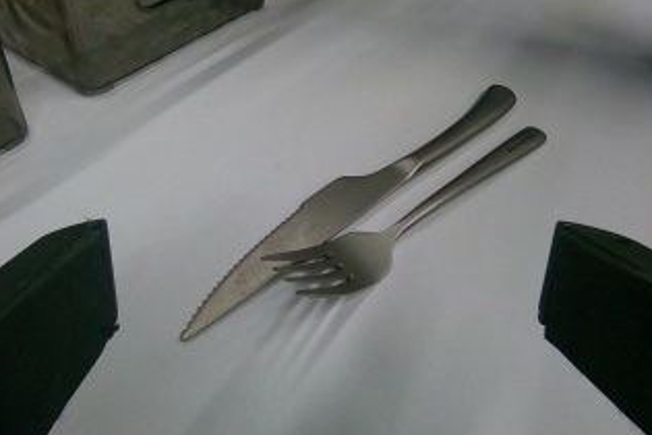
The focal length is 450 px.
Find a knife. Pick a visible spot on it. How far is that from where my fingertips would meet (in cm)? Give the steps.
Where the fingertips would meet: at (326, 237), depth ≈ 11.4 cm
Knife: at (338, 204), depth ≈ 19.1 cm
Forward = object depth - fingertip depth = 19.1 - 11.4 = 7.7 cm
Right of the fingertips ≈ 1.2 cm
Down from the fingertips ≈ -0.9 cm
Total distance = √(forward² + right² + down²) = √(7.7² + 1.2² + (-0.9)²) = 7.8 cm
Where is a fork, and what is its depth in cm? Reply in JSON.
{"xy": [344, 264], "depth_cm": 17.0}
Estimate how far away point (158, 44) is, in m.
0.23
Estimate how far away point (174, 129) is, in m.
0.21
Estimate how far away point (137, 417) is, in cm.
12.8
